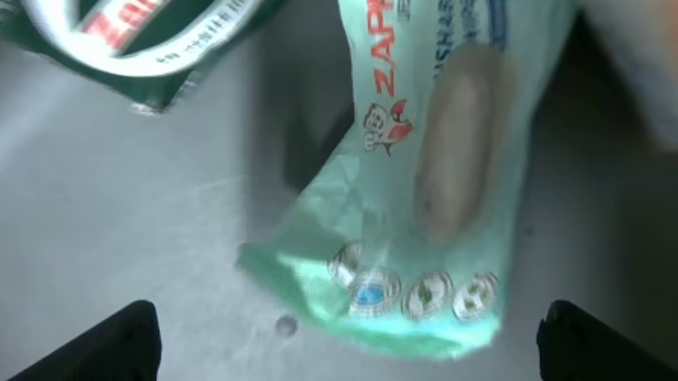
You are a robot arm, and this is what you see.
[INFO] fingers to the green packet at (382,260) forward along the gripper's pointing direction: 2.1 cm
[INFO] wrist-cam TCP alignment to the green packet at (382,260): 0.9 cm right; 0.1 cm up
